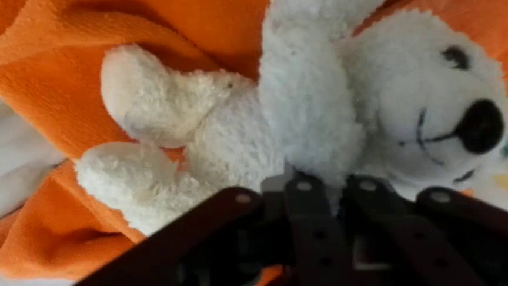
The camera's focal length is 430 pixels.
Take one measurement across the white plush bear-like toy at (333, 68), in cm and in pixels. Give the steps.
True size ≈ 16.5 cm
Edges: (104, 100), (482, 49)
Size in pixels = √((482 - 104)² + (100 - 49)²) = 381 px
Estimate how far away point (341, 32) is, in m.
0.182
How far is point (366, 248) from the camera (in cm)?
11.0
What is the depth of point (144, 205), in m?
0.190
